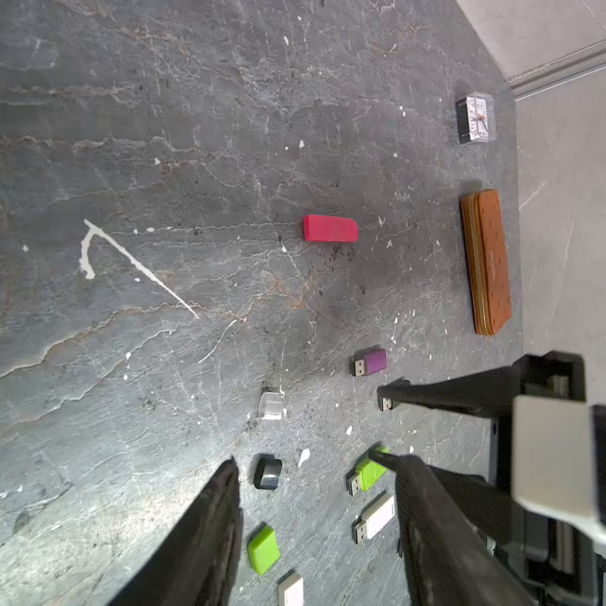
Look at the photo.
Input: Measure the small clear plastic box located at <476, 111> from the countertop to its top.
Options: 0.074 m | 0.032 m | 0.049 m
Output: 0.032 m
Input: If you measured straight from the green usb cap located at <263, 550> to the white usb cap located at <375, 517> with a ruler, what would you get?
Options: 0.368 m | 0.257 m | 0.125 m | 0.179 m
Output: 0.125 m
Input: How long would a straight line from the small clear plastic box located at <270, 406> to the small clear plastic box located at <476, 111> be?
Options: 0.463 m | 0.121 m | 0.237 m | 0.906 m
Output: 0.463 m
